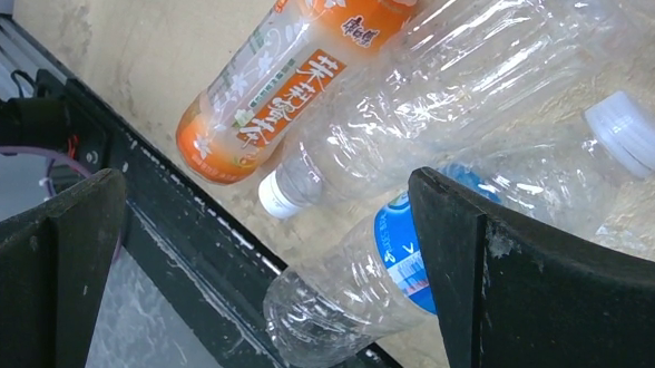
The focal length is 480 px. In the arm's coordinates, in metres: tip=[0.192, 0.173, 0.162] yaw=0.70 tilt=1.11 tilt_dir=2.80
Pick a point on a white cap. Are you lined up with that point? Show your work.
White cap: at (641, 143)
Where the gripper would land if it went straight down: (429, 156)
Offset right in the image ≈ 0.081 m
Offset up in the image ≈ 0.009 m
Image right, in the arm's axes = (cos(yaw), sin(yaw)) = (cos(0.70), sin(0.70)) = (0.765, 0.644)
Image up, in the arm's axes = (-sin(yaw), cos(yaw)) = (-0.644, 0.765)
Move = offset right × image right + offset up × image up = 0.081 × (0.765, 0.644) + 0.009 × (-0.644, 0.765) = (0.056, 0.059) m
Target = tip + move = (0.192, 0.173) + (0.056, 0.059) = (0.248, 0.232) m
Length of the move = √(0.056² + 0.059²) = 0.081 m
Lined up (within 0.02 m)? 0.081 ≥ 0.02, so no
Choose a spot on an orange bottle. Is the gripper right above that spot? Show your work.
Orange bottle: at (349, 1)
Where the gripper would land if it went straight down: (429, 156)
Offset right in the image ≈ -0.033 m
Offset up in the image ≈ 0.075 m
Image right, in the arm's axes = (cos(yaw), sin(yaw)) = (cos(0.70), sin(0.70)) = (0.765, 0.644)
Image up, in the arm's axes = (-sin(yaw), cos(yaw)) = (-0.644, 0.765)
Move = offset right × image right + offset up × image up = -0.033 × (0.765, 0.644) + 0.075 × (-0.644, 0.765) = (-0.074, 0.036) m
Target = tip + move = (0.192, 0.173) + (-0.074, 0.036) = (0.118, 0.209) m
Length of the move = √((-0.074)² + 0.036²) = 0.082 m
Lined up (within 0.02 m)? 0.082 ≥ 0.02, so no
